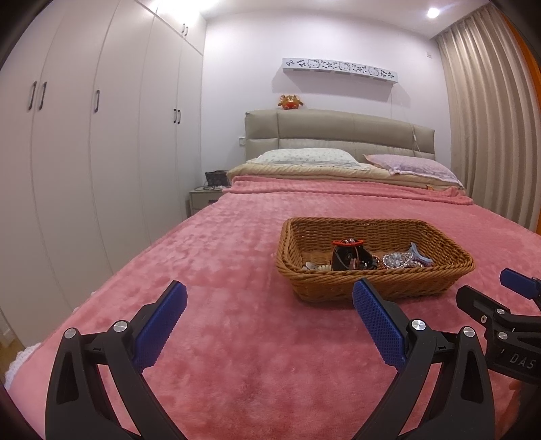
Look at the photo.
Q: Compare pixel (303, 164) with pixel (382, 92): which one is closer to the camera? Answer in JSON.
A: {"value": "pixel (303, 164)"}
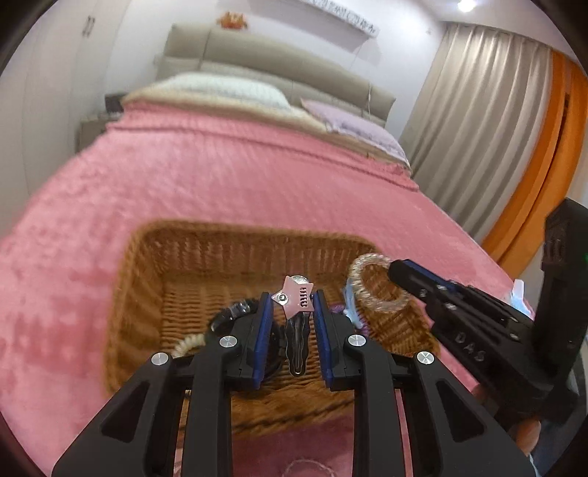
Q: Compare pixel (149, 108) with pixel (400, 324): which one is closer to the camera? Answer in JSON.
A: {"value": "pixel (400, 324)"}
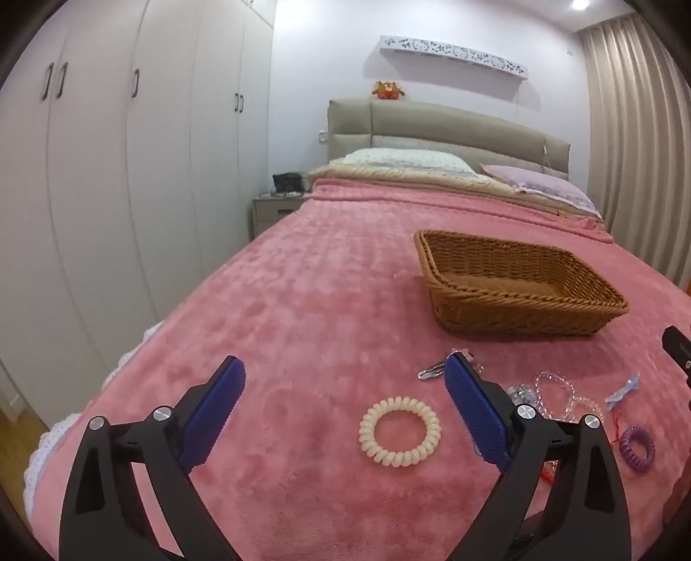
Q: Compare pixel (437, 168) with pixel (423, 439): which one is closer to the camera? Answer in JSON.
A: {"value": "pixel (423, 439)"}
